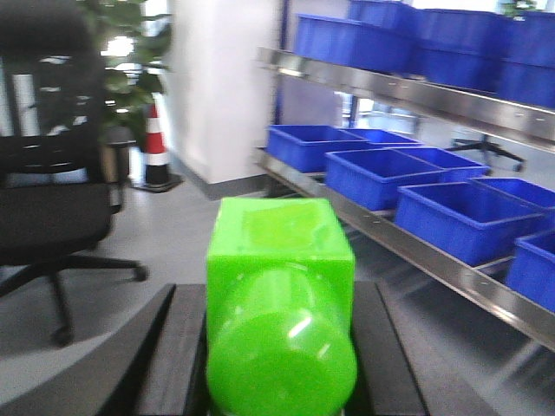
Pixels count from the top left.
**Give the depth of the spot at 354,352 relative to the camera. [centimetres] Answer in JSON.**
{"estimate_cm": 9}

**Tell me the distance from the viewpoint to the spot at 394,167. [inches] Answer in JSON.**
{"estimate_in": 82}

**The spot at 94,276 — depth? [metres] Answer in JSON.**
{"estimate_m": 1.99}

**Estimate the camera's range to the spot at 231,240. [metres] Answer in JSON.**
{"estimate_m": 0.09}

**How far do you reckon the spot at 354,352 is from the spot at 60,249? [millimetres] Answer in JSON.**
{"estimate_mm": 1466}

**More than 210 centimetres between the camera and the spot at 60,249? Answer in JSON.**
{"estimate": false}

